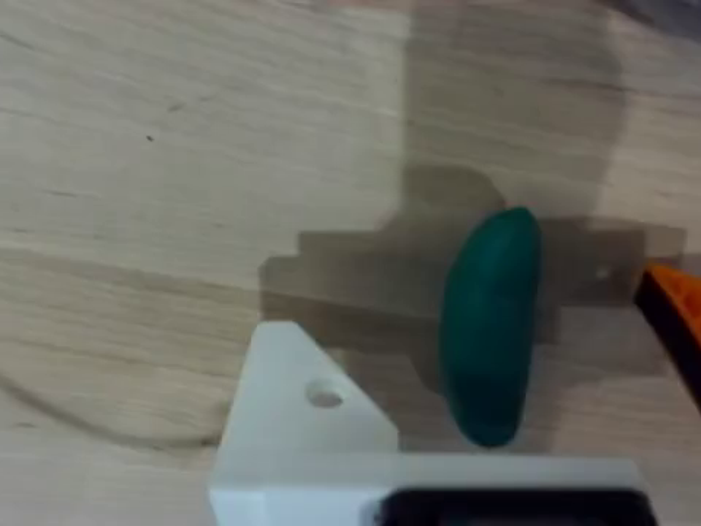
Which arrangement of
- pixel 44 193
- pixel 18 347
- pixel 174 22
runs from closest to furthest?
1. pixel 174 22
2. pixel 44 193
3. pixel 18 347

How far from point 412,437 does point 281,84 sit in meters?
0.149

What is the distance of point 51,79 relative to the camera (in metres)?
0.163

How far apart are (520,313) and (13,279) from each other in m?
0.170

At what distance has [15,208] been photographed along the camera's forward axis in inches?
7.09

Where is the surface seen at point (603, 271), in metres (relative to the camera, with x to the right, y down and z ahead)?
(0.094, 0.003, 0.190)

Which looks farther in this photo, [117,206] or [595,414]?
[595,414]

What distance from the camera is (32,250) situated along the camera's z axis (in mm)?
186

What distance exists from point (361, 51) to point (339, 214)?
0.169 ft

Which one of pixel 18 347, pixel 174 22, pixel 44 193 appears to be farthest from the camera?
pixel 18 347

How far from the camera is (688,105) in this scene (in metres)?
0.165

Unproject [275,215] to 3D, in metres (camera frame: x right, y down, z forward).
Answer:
(-0.025, -0.016, 0.181)

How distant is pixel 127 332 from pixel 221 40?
0.108 metres

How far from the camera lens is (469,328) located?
0.167 meters

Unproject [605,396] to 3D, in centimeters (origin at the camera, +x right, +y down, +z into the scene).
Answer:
(10.7, 5.6, 21.5)

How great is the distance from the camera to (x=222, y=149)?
172mm

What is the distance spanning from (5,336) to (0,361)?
1.2 centimetres

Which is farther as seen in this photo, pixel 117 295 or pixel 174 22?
pixel 117 295

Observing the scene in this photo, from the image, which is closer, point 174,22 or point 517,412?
point 174,22

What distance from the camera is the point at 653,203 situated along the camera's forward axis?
17.9 cm

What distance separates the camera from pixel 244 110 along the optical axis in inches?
6.55

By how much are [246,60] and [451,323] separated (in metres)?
0.103

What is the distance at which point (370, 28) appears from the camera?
0.513ft
